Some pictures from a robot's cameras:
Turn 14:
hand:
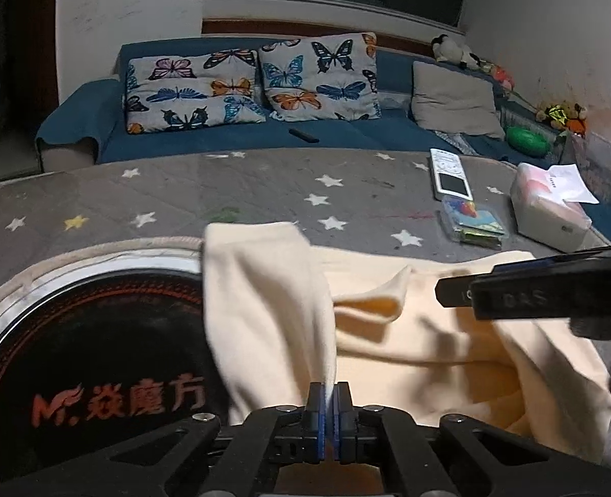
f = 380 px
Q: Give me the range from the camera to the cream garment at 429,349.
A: 0.226m
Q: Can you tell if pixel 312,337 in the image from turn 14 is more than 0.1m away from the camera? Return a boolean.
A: true
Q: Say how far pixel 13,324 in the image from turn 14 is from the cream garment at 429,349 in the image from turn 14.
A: 0.300m
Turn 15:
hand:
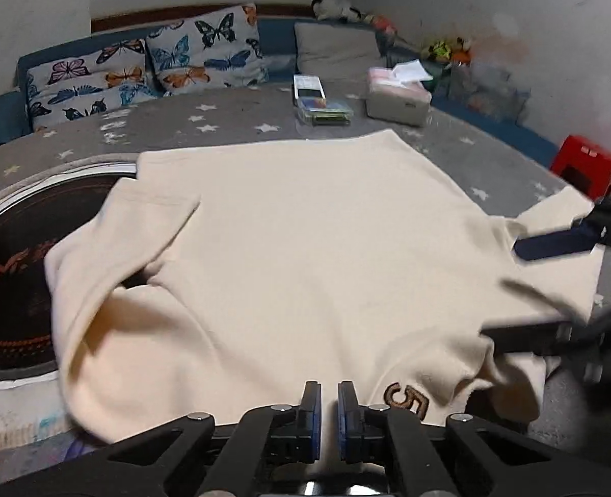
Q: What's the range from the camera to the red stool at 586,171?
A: 1.404m
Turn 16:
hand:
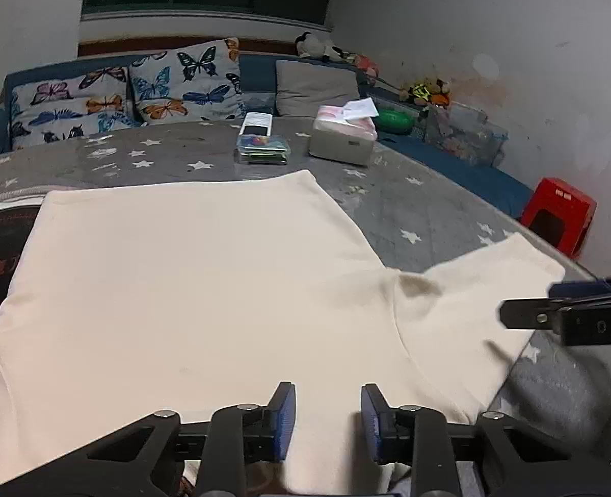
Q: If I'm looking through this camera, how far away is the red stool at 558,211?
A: 1.491m
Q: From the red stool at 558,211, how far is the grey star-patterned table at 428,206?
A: 1.479m
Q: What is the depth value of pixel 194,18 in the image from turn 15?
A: 1.651m
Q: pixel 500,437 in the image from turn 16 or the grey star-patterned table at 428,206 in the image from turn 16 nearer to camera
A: pixel 500,437 in the image from turn 16
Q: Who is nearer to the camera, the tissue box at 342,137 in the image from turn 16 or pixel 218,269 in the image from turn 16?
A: pixel 218,269 in the image from turn 16
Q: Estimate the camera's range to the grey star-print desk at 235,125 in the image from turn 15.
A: 0.445m
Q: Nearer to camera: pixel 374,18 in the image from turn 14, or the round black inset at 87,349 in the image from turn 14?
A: the round black inset at 87,349 in the image from turn 14
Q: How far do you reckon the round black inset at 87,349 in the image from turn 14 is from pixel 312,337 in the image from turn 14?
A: 0.150m
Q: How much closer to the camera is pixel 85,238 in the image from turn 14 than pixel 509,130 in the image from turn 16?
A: 1.619m
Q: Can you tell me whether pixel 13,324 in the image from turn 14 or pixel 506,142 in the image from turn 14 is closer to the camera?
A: pixel 13,324 in the image from turn 14
